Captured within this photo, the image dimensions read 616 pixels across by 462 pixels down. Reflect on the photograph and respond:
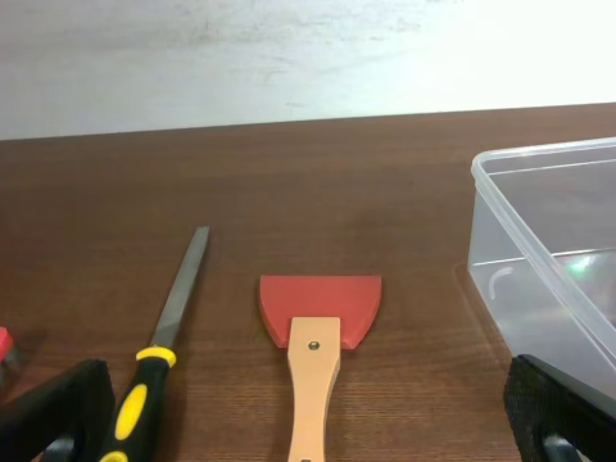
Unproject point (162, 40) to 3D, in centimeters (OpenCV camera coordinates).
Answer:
(-19.1, -25.1, 54.7)

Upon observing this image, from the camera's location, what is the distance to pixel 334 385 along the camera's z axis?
0.880 feet

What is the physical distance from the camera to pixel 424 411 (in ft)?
0.82

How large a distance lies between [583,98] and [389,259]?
0.43m

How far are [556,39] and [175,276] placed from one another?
21.49 inches

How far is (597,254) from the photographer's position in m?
0.34

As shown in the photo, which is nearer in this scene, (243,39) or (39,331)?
(39,331)

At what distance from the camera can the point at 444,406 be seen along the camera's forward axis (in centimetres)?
25.0

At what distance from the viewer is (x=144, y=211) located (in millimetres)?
457

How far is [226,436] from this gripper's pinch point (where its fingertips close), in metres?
0.18

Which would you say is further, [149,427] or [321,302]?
[321,302]

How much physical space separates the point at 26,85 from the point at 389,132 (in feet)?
1.69

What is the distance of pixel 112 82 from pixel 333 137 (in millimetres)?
319

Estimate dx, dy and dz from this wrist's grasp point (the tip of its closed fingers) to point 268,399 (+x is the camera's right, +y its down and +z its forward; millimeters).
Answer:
(-25, 74, 170)

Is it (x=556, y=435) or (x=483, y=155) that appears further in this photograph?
(x=483, y=155)

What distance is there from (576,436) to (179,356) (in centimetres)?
27.2

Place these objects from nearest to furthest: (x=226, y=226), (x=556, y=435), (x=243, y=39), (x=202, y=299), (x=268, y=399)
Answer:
(x=556, y=435) → (x=268, y=399) → (x=202, y=299) → (x=226, y=226) → (x=243, y=39)

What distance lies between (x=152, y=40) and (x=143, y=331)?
0.41 meters

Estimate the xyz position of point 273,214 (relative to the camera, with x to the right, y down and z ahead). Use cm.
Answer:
(-3.5, -1.6, 42.8)

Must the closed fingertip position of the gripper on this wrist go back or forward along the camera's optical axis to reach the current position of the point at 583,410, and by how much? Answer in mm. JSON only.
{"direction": "back", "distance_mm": 26}

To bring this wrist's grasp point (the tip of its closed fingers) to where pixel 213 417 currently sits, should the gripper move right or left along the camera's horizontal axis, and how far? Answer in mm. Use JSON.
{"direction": "left", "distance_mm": 59}

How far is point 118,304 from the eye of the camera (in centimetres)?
34.5

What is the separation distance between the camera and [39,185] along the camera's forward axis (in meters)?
0.53

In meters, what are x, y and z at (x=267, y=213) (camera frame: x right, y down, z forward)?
(-0.042, -0.018, 0.432)

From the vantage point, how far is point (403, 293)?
0.33 metres

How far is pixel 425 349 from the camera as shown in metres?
0.28

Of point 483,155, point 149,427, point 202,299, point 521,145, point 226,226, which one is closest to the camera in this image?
point 149,427
